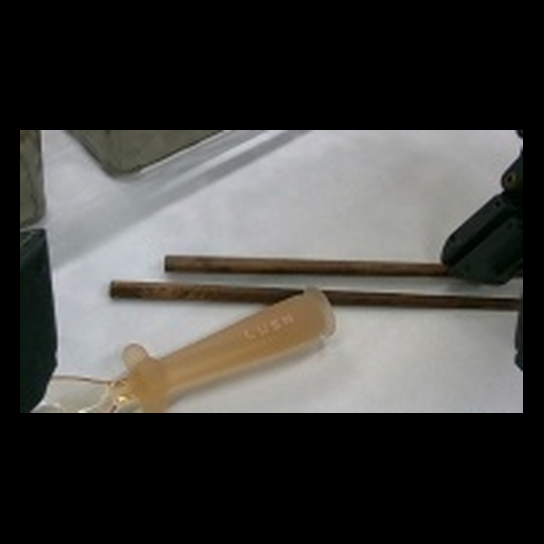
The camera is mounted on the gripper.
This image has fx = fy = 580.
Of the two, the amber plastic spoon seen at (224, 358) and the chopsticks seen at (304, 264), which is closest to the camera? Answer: The amber plastic spoon
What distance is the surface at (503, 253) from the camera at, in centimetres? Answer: Approximately 24.6cm
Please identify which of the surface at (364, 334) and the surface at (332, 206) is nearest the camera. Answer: The surface at (364, 334)
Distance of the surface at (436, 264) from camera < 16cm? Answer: No
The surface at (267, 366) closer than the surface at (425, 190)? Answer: Yes
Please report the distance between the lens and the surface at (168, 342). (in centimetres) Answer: Approximately 22.3cm
